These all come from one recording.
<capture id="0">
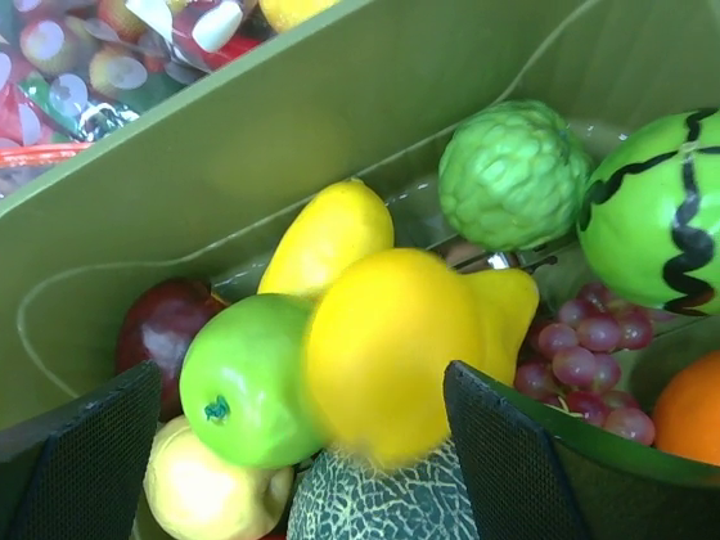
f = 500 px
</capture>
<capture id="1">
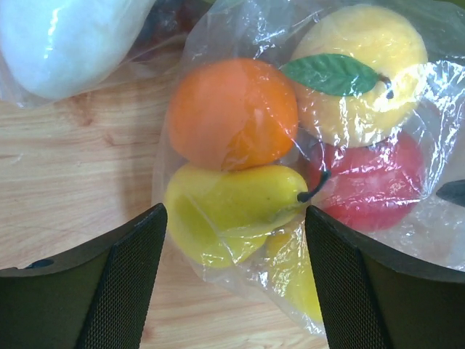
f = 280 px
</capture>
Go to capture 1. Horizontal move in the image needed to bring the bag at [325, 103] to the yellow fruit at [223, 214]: left.
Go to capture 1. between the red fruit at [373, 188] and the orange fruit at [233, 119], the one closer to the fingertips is the orange fruit.
